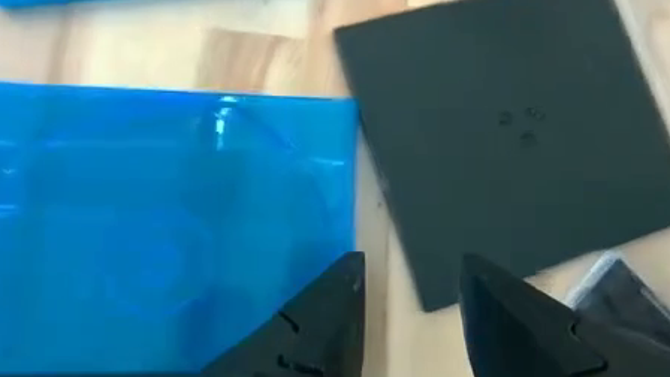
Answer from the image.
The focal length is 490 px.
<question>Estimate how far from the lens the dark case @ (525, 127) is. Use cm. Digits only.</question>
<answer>22.7</answer>
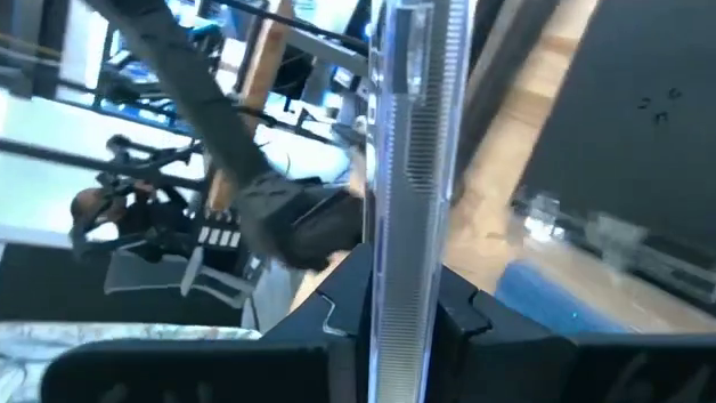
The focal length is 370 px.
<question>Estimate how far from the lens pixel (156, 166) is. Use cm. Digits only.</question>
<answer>137.8</answer>
